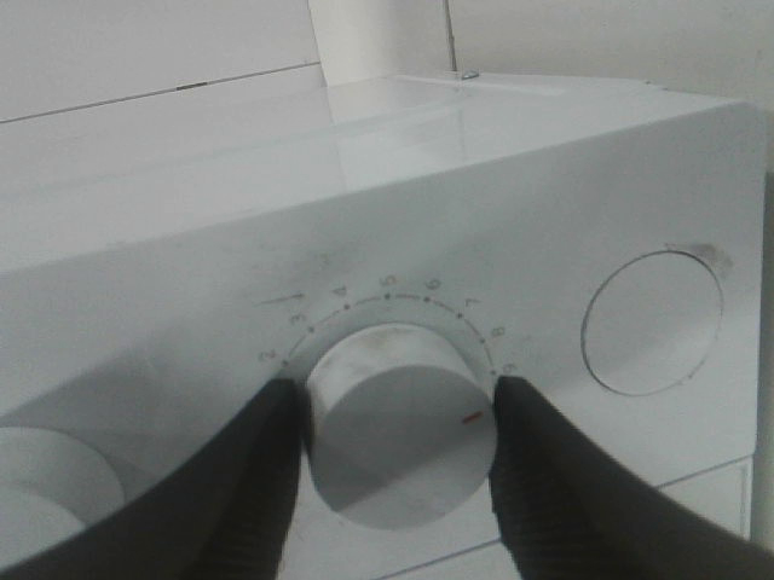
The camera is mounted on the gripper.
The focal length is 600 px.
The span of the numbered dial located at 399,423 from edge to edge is 34 millimetres.
